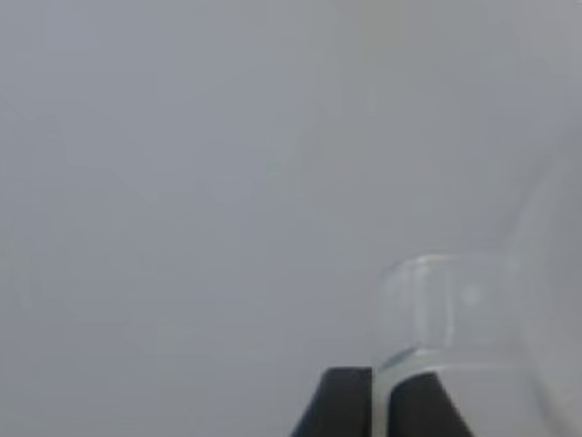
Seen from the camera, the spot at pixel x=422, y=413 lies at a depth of 100 mm.
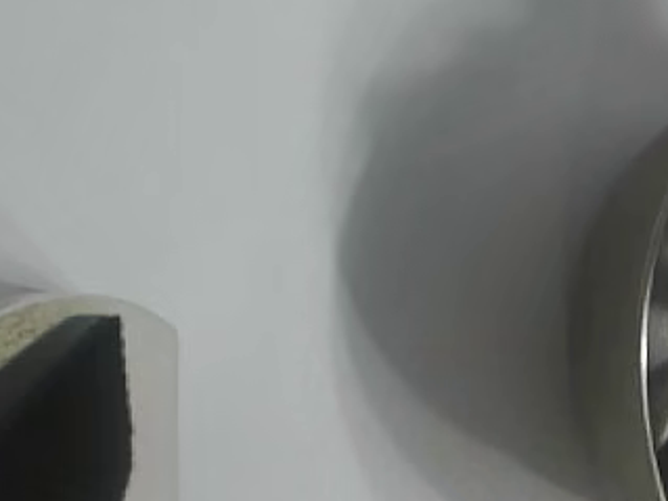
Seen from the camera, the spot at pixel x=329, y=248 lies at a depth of 387 mm.
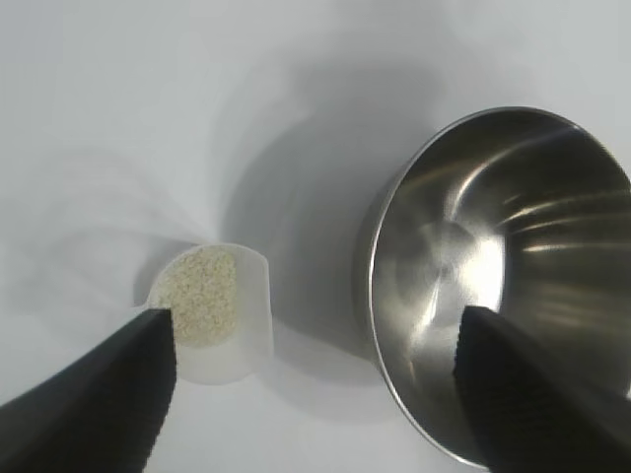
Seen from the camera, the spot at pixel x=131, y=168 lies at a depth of 327 mm.
